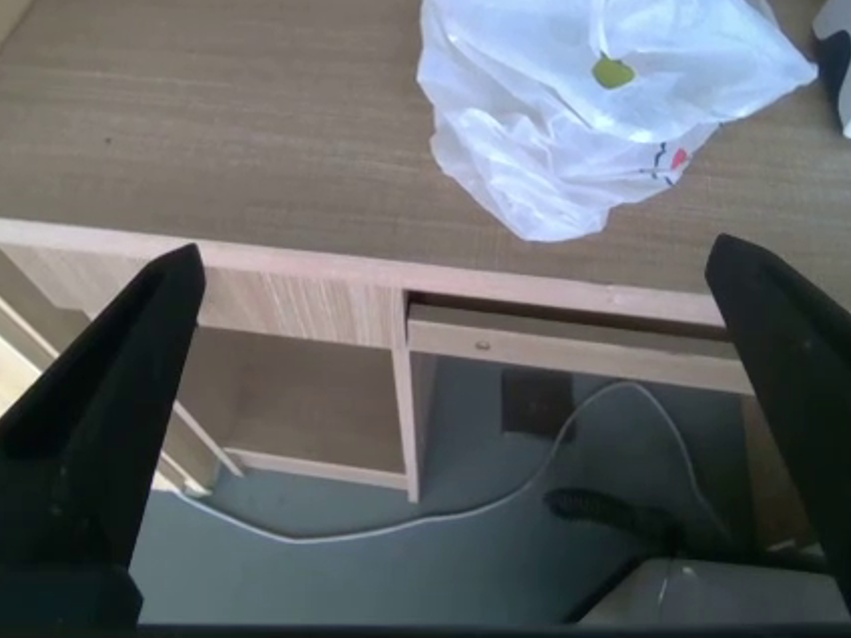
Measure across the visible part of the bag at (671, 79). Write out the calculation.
Physical size ≈ 19.2 cm
Opposite edges: (418, 79), (813, 79)
Size in the image = 813 − 418 = 395 px
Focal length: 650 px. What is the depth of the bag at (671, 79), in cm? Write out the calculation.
Depth = focal length × physical size / size in the image = 650 × 19.2 / 395 = 31.6 cm
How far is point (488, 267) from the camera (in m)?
0.354
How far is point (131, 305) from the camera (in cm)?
10.4
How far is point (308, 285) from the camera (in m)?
0.423
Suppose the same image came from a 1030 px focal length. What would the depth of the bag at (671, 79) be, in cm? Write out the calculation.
Depth = focal length × physical size / size in the image = 1030 × 19.2 / 395 = 50.1 cm
